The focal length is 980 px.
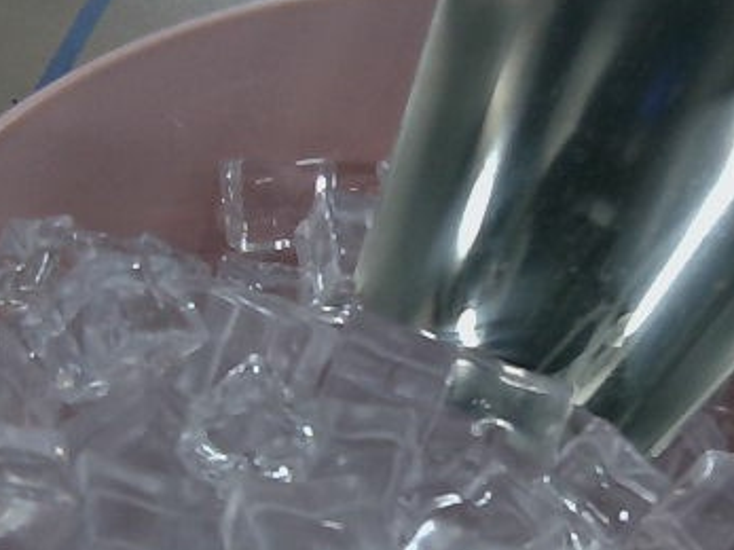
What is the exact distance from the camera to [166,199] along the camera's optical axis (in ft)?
0.782

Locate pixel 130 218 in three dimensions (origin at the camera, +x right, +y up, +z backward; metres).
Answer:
(-0.054, 0.013, -0.233)

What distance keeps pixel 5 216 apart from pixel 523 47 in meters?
0.112

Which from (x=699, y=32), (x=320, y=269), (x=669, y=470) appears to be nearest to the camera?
(x=699, y=32)

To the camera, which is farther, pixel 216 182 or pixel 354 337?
pixel 216 182

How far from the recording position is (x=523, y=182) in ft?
0.553

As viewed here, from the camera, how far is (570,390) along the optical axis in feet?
0.552

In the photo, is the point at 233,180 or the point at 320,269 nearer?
the point at 320,269

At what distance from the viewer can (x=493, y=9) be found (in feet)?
0.547

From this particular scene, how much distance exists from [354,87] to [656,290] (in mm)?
104

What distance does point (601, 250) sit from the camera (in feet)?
0.547

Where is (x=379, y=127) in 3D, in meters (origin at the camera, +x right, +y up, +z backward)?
(0.003, 0.036, -0.249)

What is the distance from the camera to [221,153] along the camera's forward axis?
0.242 m

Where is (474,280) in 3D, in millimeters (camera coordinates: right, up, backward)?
(19, -1, -177)

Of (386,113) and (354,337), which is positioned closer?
(354,337)

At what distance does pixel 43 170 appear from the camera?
8.45 inches

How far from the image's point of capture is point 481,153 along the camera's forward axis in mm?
172

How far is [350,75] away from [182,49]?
39 millimetres

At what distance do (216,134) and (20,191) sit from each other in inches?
1.92

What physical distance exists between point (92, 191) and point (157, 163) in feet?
0.057

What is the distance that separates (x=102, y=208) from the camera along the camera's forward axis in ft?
0.746

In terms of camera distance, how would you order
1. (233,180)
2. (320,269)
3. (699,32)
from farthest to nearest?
(233,180), (320,269), (699,32)
